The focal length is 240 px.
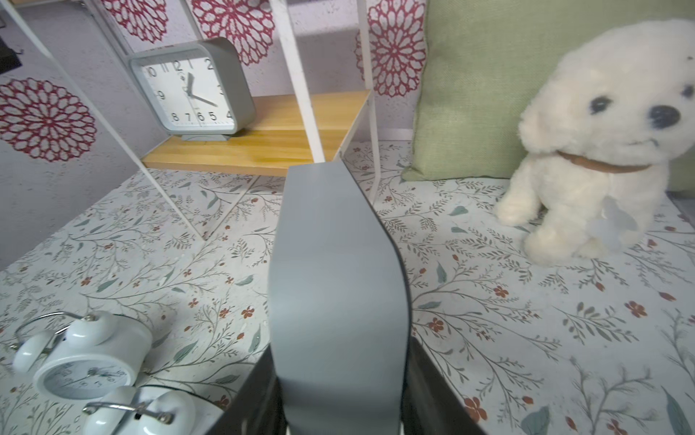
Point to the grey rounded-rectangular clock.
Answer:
(334,264)

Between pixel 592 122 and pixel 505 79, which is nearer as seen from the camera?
pixel 592 122

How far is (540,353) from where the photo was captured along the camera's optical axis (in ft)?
0.83

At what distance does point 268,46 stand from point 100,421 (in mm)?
650

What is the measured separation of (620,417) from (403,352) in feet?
1.00

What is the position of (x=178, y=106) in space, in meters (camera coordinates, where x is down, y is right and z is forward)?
(-0.141, -0.235, 0.343)

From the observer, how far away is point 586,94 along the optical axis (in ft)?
0.72

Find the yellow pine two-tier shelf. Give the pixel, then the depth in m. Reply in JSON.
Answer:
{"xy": [263, 146], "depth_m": 0.308}

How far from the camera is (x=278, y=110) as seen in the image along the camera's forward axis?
15.10 inches

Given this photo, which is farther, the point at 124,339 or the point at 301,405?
the point at 124,339

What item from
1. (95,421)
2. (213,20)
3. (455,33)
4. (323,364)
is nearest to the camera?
(323,364)

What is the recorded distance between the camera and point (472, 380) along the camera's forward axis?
9.77 inches

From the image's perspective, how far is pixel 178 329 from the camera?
13.32 inches

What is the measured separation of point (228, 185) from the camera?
57.2 cm

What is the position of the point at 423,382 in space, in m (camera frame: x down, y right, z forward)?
(0.039, 0.020, 0.060)

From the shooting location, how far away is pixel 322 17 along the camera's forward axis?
0.51m

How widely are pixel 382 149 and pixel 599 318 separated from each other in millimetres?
433

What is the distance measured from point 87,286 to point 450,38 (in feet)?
2.31

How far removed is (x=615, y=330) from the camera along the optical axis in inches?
10.14
